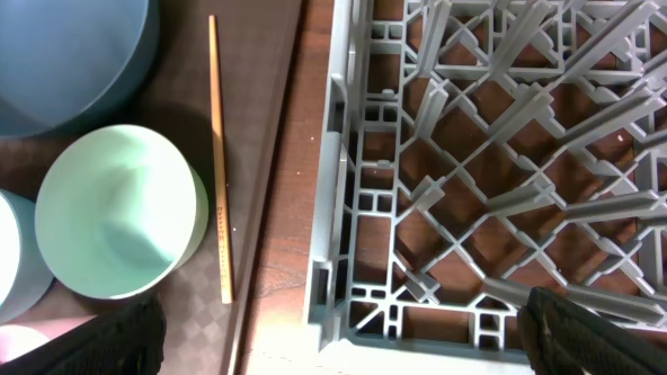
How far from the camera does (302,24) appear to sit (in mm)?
307

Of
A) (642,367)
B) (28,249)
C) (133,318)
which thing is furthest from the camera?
(28,249)

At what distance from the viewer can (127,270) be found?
0.274 metres

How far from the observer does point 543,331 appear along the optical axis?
86 mm

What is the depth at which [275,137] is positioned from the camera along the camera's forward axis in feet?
0.956

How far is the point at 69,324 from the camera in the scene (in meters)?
0.288

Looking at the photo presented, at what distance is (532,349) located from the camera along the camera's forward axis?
3.61 inches

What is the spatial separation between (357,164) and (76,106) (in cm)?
24.8

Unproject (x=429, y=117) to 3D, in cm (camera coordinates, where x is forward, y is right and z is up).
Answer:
(22.4, 5.9, 4.3)

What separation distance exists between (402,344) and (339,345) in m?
0.043

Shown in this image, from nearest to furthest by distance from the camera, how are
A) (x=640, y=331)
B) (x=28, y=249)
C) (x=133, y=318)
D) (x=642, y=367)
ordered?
1. (x=642, y=367)
2. (x=133, y=318)
3. (x=640, y=331)
4. (x=28, y=249)

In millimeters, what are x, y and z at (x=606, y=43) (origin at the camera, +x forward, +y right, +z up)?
(221, 168, 89)

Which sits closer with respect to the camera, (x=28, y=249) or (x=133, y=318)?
(x=133, y=318)

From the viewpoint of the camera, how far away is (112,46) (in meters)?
0.318

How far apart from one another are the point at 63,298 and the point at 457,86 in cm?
35.3

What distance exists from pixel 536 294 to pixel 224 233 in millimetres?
234

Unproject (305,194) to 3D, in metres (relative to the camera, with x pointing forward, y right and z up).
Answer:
(0.283, -0.021, -0.005)

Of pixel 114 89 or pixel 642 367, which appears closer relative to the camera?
pixel 642 367

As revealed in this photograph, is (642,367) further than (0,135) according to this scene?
No

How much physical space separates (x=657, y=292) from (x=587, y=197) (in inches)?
2.82

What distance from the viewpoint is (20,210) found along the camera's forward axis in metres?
0.272

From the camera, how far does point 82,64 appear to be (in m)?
0.319

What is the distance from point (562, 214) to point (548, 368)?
20.0 cm
